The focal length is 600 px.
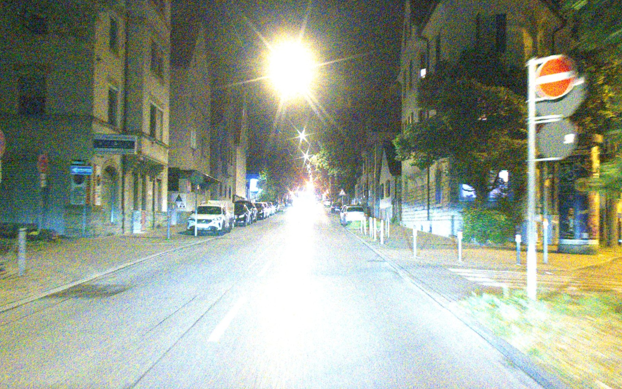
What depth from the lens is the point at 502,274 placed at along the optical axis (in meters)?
13.9

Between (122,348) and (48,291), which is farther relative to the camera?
(48,291)

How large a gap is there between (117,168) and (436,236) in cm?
1525

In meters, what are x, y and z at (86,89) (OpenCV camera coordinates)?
(-8.74, -3.89, 23.53)

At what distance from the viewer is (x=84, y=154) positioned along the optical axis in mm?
23364

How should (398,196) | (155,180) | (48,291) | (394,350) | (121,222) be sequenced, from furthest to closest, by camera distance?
(398,196)
(155,180)
(121,222)
(48,291)
(394,350)

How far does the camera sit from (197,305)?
921 cm

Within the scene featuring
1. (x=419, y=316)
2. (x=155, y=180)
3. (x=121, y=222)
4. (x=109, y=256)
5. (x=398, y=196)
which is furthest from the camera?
(x=398, y=196)

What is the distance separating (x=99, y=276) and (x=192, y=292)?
3.12 m

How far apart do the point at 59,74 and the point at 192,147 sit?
1983 centimetres

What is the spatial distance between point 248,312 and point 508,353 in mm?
3904

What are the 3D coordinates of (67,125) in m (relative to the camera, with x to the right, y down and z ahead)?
(-9.47, -2.56, 23.51)

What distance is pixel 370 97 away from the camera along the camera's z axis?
210 feet

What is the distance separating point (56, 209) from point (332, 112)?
43.2 m

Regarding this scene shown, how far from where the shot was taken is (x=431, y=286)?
36.8 ft

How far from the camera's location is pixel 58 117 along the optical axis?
926 inches

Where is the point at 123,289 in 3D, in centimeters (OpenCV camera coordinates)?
(-346, 167, 1111)

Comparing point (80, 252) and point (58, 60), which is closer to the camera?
point (80, 252)

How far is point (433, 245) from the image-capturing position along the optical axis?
22.8 metres

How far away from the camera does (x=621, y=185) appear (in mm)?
5488

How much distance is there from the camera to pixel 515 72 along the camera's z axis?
84.6 ft

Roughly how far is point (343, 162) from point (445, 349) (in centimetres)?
5766

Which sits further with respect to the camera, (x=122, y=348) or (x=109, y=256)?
(x=109, y=256)
